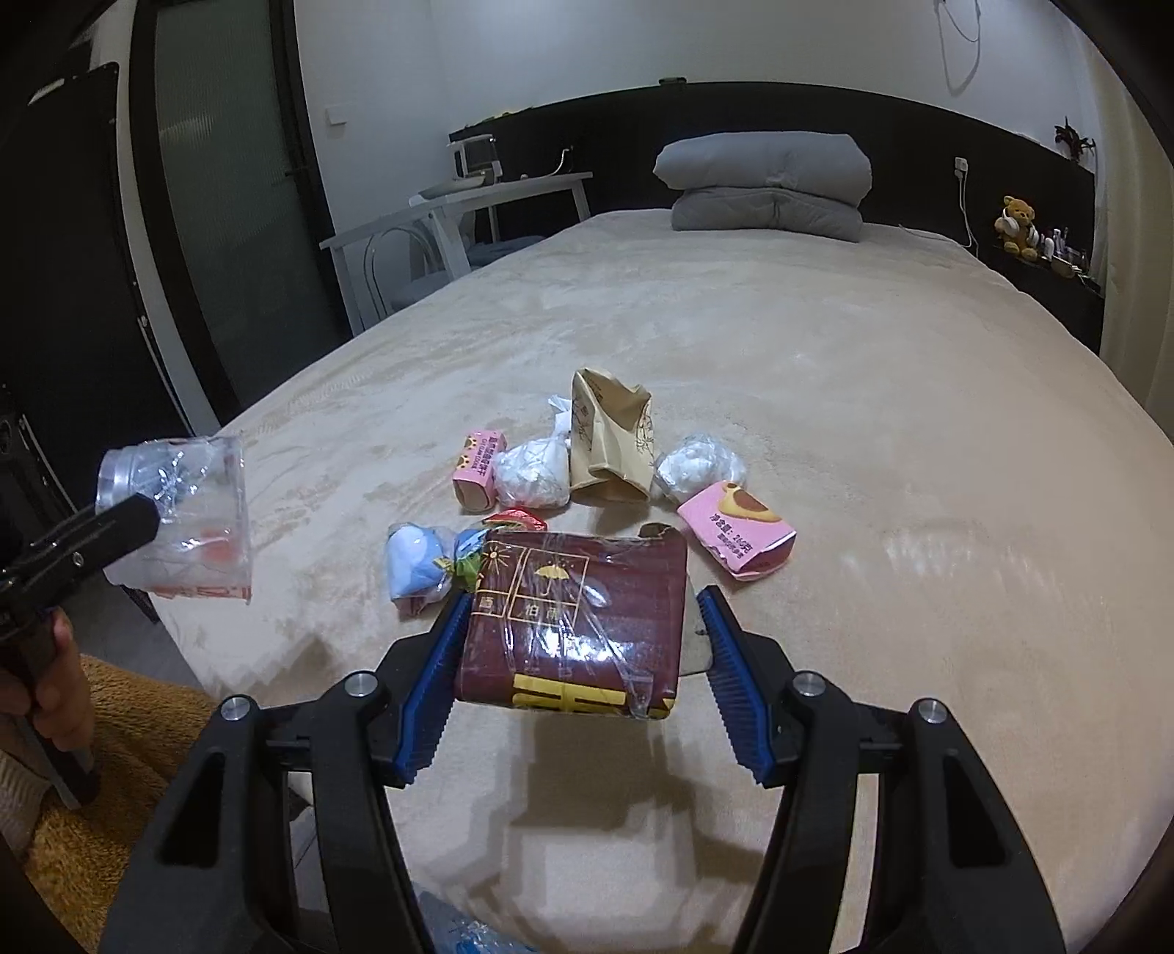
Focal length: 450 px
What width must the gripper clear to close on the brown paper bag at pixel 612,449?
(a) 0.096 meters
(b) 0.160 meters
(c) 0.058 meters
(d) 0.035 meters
(c) 0.058 meters
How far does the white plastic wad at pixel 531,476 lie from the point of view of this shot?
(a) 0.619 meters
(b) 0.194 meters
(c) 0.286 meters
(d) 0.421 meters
(c) 0.286 meters
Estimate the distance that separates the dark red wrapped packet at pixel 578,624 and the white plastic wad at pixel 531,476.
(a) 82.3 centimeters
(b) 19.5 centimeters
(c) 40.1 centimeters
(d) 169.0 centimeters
(b) 19.5 centimeters
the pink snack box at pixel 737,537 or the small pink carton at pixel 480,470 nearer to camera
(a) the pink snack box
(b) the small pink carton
(a) the pink snack box
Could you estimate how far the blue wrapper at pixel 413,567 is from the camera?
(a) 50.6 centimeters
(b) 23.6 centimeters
(b) 23.6 centimeters
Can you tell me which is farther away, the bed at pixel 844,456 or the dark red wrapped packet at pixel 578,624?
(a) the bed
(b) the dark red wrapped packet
(a) the bed
